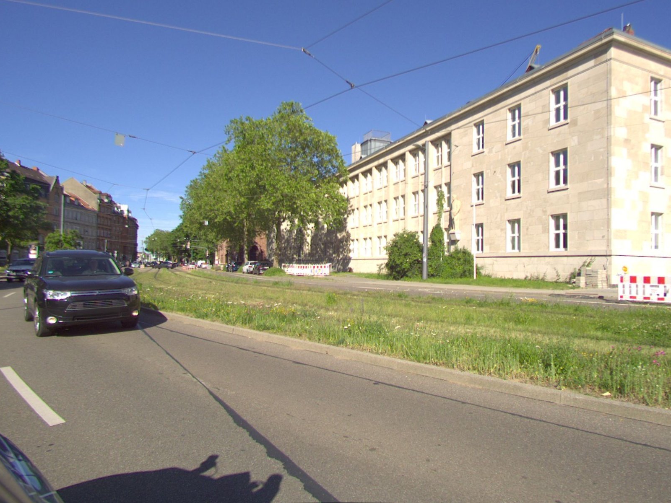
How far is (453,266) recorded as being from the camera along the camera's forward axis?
2675cm

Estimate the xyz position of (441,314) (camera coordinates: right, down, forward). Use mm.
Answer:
(2657, 1527, 10434)

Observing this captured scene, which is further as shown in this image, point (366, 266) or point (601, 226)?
point (366, 266)

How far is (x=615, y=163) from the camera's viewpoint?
20.2 metres

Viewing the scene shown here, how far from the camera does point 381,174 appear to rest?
43129 millimetres

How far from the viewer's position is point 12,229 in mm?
44278

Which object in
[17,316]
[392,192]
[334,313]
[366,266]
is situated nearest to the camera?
[334,313]

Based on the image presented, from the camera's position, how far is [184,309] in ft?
35.9

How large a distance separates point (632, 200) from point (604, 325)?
1631cm

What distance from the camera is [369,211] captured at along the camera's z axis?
149ft

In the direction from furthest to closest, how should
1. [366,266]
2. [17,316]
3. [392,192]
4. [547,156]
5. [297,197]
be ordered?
[366,266]
[392,192]
[297,197]
[547,156]
[17,316]

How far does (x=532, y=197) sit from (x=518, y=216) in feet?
4.91

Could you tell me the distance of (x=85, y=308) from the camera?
8621mm

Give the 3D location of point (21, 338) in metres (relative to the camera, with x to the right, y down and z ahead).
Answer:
(-5.92, 1.59, 8.06)

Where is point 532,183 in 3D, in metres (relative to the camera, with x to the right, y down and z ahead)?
(11.75, -3.94, 24.62)

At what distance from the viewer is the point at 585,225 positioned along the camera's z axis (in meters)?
21.4

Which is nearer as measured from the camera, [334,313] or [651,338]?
[651,338]

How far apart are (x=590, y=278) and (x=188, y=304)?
18799mm

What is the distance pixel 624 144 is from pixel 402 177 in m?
20.4

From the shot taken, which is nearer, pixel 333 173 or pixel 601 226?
pixel 601 226

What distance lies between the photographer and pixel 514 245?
2671 cm

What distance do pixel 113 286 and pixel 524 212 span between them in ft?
75.7

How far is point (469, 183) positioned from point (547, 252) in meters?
8.31
